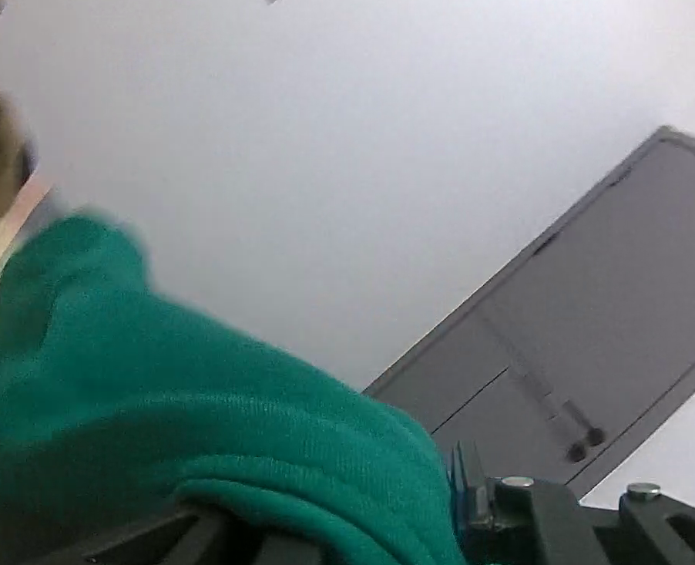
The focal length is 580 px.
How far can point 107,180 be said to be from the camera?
5.195 feet

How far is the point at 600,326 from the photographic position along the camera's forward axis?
172.8cm

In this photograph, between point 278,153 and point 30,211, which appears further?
point 278,153

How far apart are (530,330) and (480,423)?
0.380 meters

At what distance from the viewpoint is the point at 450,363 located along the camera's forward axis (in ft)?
6.873

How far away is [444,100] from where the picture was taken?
5.824ft

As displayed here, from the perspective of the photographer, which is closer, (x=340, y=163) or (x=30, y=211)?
(x=30, y=211)

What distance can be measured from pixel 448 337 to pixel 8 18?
1.882 m

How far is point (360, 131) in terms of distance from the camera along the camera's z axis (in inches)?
68.71

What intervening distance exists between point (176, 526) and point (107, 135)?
5.429 ft

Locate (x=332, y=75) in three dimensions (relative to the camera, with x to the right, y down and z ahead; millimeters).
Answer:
(-57, -613, 1650)

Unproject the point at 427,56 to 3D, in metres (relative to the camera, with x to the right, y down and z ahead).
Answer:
(0.229, -0.705, 1.696)

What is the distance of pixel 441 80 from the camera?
68.65 inches

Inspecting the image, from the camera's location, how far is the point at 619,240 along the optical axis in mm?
1917

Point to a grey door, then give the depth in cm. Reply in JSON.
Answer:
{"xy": [650, 314], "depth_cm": 161.5}

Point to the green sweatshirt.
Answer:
[149,391]

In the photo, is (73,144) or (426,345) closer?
(73,144)

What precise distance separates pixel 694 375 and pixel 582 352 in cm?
39.8

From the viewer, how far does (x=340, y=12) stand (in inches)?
61.89
